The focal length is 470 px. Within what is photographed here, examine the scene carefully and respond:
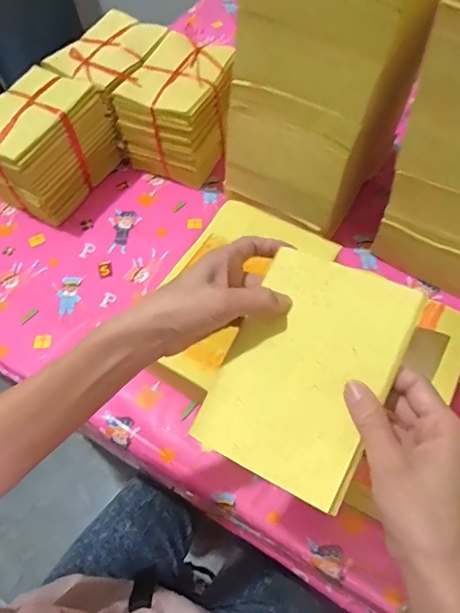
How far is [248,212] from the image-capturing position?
577 mm

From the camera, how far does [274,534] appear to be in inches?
17.91

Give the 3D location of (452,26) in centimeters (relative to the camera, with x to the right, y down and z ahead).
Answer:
(17.3, -21.7, 36.3)

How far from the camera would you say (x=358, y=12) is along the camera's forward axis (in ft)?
1.456

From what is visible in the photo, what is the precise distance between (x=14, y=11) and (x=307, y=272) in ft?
4.265

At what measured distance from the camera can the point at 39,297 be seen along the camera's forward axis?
1.992 ft

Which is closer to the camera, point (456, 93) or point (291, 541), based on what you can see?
point (456, 93)

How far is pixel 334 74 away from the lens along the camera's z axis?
496 mm

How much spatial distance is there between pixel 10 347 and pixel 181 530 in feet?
1.129

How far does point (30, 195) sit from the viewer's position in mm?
638

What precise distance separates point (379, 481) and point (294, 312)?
0.129 meters

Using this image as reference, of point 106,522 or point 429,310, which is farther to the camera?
point 106,522

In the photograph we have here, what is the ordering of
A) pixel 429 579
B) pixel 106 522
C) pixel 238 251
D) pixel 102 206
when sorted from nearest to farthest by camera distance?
pixel 429 579
pixel 238 251
pixel 106 522
pixel 102 206

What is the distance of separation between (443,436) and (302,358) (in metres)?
0.103

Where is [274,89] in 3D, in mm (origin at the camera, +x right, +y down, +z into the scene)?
(50, -243, 524)

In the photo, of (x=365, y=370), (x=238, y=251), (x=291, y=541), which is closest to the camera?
(x=365, y=370)

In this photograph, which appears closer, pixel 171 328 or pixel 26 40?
pixel 171 328

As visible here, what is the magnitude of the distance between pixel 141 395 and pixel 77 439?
2.654 feet

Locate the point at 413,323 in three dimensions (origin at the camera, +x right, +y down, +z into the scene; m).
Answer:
(0.125, 0.011, 0.319)

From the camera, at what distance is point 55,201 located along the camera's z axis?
2.124ft

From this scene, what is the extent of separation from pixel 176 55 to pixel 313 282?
1.648ft

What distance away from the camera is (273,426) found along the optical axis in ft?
1.073

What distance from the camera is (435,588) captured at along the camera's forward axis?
0.262 metres
